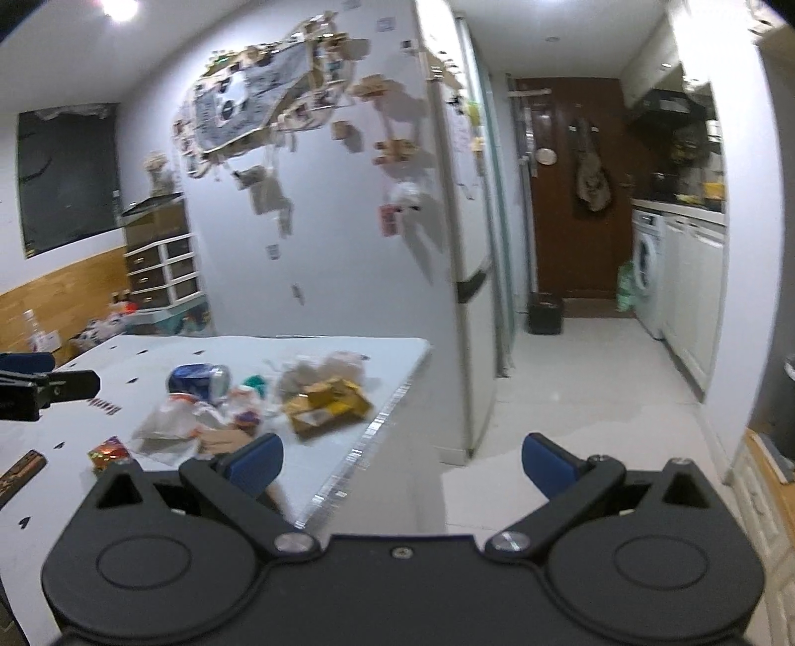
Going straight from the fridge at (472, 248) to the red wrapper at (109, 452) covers 1176 millimetres.
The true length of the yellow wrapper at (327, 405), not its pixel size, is 90 millimetres.
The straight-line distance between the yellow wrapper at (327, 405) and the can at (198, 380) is 211 millimetres.
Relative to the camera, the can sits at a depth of 467 millimetres.
